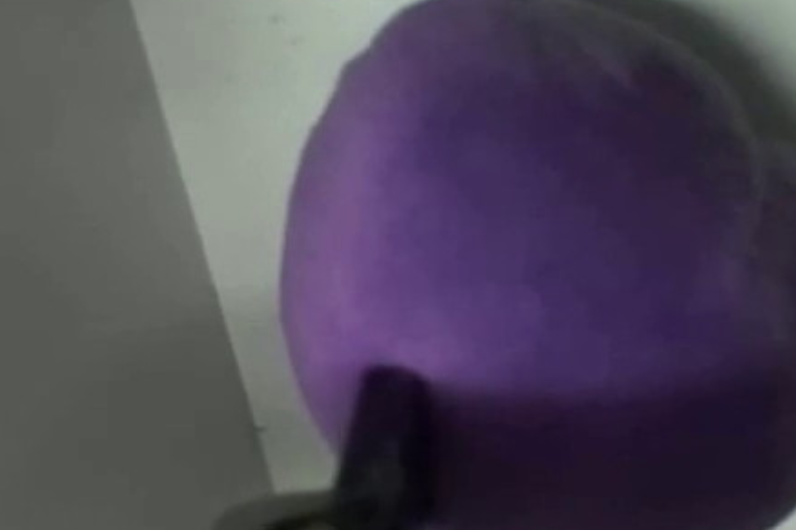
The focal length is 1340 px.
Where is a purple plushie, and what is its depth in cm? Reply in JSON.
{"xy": [563, 246], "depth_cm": 14.5}
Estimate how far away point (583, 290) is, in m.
0.145
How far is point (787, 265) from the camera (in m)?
0.158
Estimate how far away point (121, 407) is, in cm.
18.8
